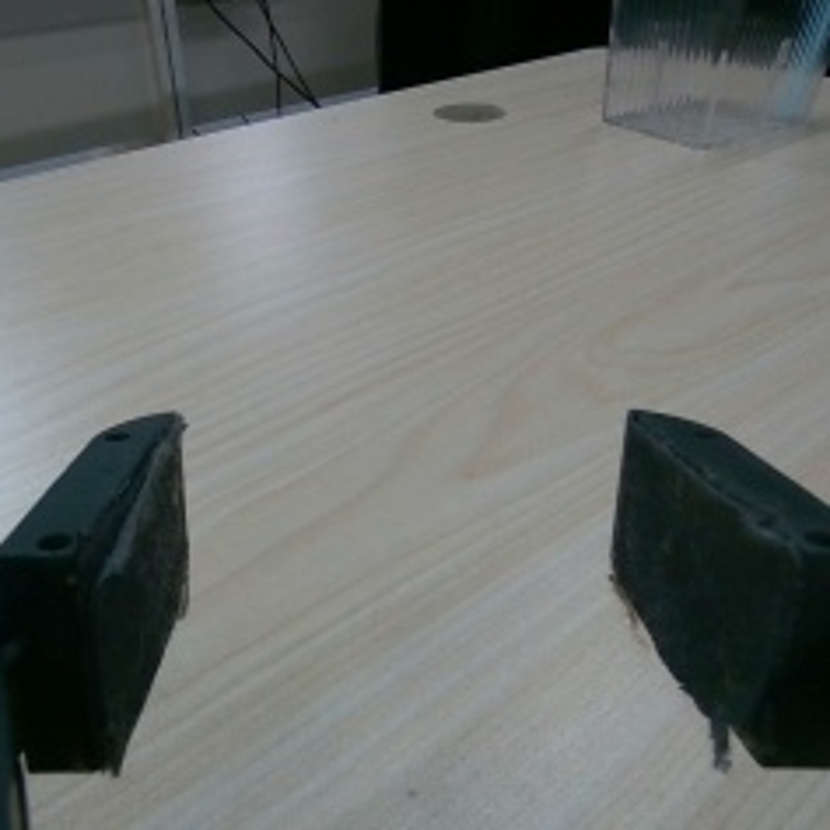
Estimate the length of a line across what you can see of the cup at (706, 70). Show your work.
True size ≈ 12.0 cm
Endpoints: (607, 70), (824, 70)
Apparent size = 824 - 607 = 217 px
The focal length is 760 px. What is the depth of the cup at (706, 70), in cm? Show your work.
Distance = focal length · true size / apparent size = 760 · 12.0 / 217 = 42.0 cm
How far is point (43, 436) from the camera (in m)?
0.23
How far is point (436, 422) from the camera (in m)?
0.23
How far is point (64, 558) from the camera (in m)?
0.07
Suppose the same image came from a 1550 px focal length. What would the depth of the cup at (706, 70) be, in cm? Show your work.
Distance = focal length · true size / apparent size = 1550 · 12.0 / 217 = 85.7 cm
